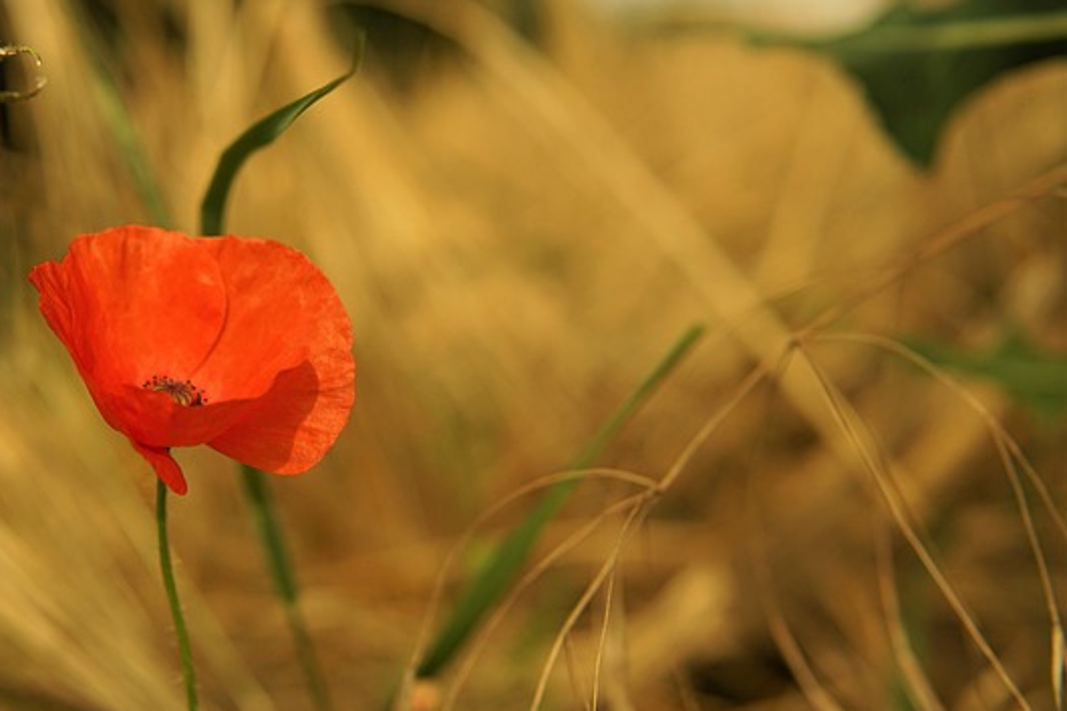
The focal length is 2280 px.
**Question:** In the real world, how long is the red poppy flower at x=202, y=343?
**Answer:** 6.4 cm

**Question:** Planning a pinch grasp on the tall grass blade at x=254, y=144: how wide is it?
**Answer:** 0.6 cm

